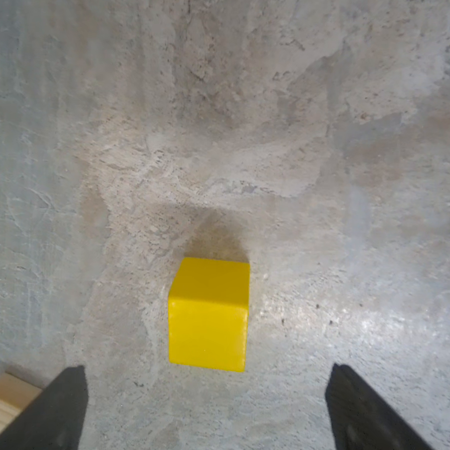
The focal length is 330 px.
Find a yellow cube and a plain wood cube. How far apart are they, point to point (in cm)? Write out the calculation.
Yellow cube: at (208, 316), depth ≈ 12.3 cm
Plain wood cube: at (6, 400), depth ≈ 17.5 cm
Difference across the image ≈ 12.1 cm
Depth difference = 17.5 - 12.3 = 5.2 cm
Distance = sqrt(difference across the image^2 + depth difference^2) = sqrt(12.1^2 + 5.2^2) = 13.2 cm
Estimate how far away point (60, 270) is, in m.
0.16
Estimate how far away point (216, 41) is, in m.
0.12
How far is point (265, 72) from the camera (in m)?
0.12
